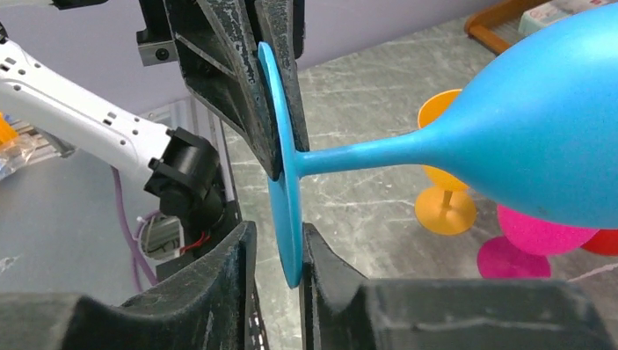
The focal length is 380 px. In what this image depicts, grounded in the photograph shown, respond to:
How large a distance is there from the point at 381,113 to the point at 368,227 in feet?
0.69

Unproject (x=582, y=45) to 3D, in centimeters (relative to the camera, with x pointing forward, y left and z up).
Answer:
(11.3, -7.8, 3.7)

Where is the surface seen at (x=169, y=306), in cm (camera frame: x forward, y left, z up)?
(7.1, 2.7, -2.5)

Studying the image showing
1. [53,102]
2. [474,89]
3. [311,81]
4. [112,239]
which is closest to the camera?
[474,89]

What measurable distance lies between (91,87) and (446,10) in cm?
67.1

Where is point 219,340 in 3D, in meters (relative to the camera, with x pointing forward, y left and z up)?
(0.086, 0.021, -0.038)

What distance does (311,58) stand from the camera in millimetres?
734

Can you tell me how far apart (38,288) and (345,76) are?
595 mm

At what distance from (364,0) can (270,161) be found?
0.64 meters

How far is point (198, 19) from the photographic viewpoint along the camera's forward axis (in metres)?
0.16

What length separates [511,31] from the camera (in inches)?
26.81

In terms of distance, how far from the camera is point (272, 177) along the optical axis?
0.13 metres

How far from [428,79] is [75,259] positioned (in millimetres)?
627

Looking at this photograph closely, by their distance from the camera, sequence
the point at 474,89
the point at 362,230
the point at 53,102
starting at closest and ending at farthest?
the point at 474,89 < the point at 53,102 < the point at 362,230

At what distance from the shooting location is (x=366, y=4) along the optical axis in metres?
0.69

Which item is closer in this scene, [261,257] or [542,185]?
[542,185]

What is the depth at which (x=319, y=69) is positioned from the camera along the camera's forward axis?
71.8 centimetres

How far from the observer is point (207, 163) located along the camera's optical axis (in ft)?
1.48

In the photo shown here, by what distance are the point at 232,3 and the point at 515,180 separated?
4.17 inches

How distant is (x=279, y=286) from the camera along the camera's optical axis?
471 millimetres

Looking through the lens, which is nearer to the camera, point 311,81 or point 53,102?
point 53,102

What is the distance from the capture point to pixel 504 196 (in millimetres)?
127
